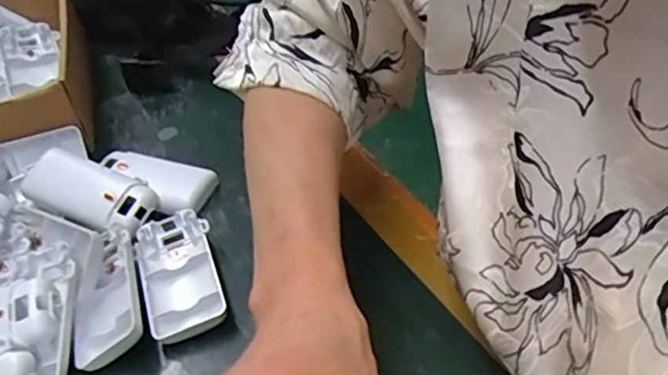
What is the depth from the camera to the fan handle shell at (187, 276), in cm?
38.6
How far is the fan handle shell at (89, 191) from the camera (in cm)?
43.0
